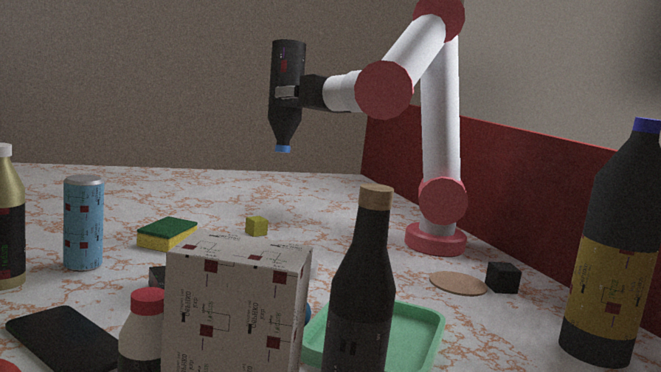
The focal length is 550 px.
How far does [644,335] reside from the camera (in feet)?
2.615

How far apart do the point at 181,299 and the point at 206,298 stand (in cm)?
2.1

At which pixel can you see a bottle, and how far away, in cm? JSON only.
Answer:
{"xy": [362, 291], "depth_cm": 47.5}

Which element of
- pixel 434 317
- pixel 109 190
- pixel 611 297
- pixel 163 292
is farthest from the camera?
pixel 109 190

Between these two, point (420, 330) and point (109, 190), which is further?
point (109, 190)

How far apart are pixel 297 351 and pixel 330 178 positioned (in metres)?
1.178

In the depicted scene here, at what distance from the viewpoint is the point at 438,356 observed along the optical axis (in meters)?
0.668

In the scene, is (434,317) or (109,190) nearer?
(434,317)

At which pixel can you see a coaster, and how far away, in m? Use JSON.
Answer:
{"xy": [458, 283], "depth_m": 0.902}

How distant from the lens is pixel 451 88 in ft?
3.280

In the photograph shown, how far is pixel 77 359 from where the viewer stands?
56.3cm

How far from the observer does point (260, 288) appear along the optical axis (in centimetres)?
41.1

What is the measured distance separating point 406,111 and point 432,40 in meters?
0.557

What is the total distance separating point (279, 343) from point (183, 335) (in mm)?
77

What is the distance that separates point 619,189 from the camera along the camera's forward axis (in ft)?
2.140

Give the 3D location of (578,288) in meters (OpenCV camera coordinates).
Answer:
(0.318, 0.132, 0.703)

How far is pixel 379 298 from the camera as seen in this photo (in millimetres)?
477

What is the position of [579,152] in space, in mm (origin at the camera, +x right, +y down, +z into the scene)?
(427, -58, 938)

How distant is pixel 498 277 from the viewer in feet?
2.898

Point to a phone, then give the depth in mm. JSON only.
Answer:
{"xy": [66, 340], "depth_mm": 594}
